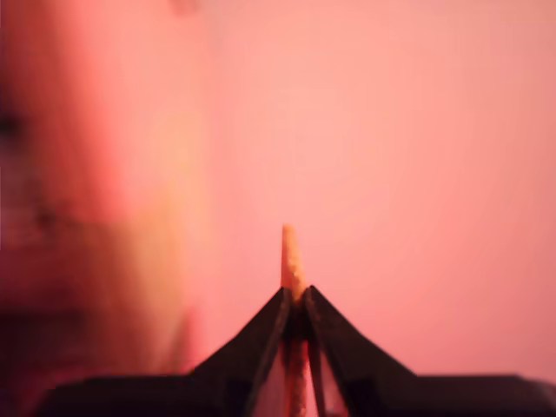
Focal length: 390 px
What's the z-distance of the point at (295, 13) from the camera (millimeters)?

480mm.

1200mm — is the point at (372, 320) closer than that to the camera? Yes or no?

Yes.

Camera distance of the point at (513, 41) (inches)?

18.5in.

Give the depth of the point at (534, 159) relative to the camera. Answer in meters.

0.521m.

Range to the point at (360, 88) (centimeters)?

50.9cm.

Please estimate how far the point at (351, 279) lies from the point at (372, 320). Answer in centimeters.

8.0cm.

